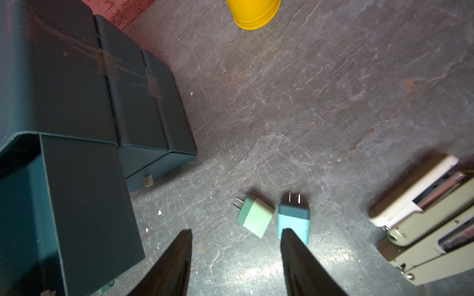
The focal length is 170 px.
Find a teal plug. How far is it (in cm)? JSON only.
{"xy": [293, 215], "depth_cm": 22.4}
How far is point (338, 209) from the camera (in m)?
0.23
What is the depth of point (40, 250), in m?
0.22
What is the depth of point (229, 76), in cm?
31.8
